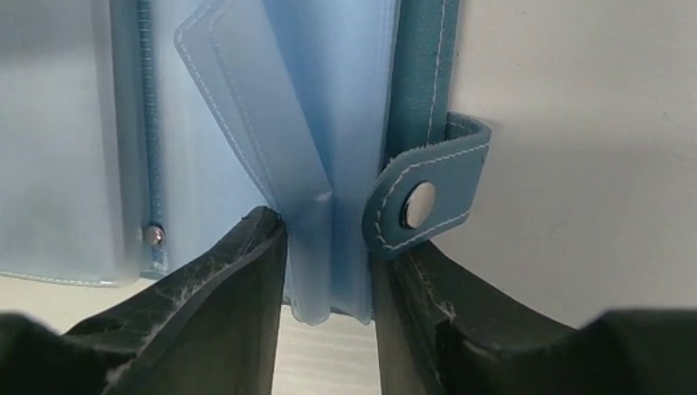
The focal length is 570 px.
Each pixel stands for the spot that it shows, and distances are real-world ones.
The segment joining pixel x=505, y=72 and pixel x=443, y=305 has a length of 7.4 cm.
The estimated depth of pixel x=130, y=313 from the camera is 7.9 cm.
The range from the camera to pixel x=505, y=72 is 13.7 cm.
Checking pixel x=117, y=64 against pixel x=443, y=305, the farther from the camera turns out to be pixel x=117, y=64.
